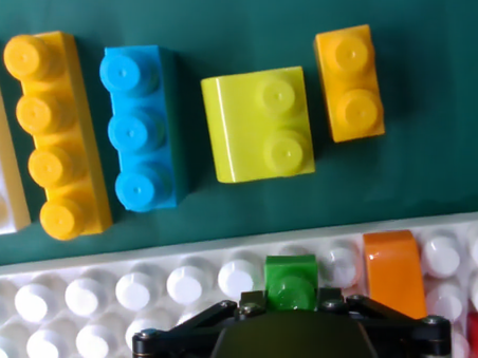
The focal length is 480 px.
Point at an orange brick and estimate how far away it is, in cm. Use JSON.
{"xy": [390, 247], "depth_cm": 29.4}
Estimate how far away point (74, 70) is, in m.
0.303
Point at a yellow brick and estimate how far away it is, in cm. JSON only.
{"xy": [40, 56], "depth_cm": 27.5}
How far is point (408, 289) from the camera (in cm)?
29.3
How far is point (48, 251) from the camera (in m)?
0.336
